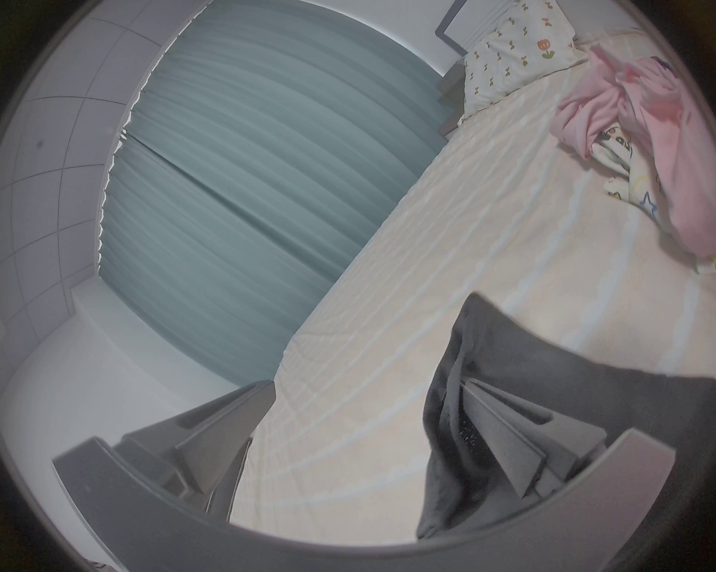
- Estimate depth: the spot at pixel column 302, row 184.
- 110.1 cm
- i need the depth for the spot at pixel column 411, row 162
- 108.7 cm
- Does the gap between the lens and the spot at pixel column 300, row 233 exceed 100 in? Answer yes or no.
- no
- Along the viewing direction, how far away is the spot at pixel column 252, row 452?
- 51.6 cm
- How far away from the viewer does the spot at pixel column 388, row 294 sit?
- 42.4 cm
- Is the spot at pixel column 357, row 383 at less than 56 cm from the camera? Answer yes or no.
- yes
